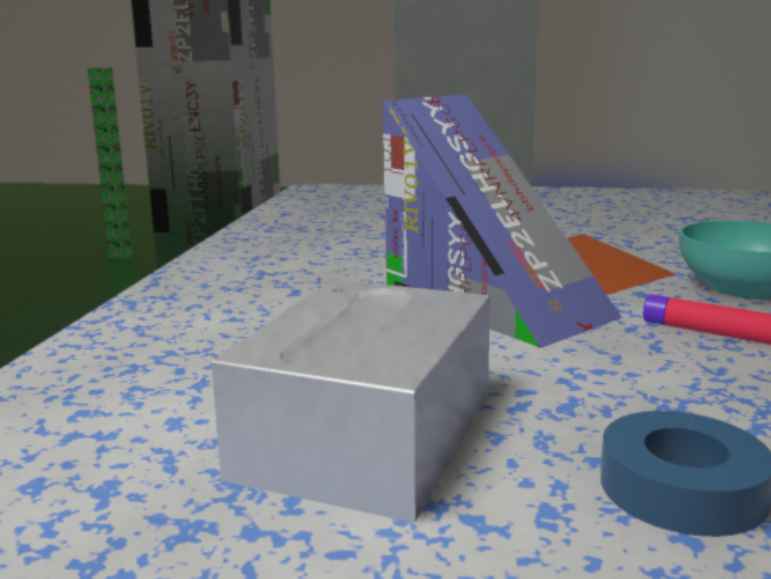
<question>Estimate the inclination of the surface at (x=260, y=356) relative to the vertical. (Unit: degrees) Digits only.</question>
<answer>90</answer>
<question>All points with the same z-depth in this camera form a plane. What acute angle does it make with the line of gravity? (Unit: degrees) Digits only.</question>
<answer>18</answer>
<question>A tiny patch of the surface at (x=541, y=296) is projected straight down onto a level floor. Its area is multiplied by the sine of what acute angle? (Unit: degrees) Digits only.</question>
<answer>47</answer>
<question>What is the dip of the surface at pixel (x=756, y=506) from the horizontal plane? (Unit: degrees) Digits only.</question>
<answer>90</answer>
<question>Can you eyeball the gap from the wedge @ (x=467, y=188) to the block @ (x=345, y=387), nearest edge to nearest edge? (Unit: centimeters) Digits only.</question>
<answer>7.5</answer>
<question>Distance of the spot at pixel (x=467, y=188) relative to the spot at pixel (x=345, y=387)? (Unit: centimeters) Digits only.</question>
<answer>25.8</answer>
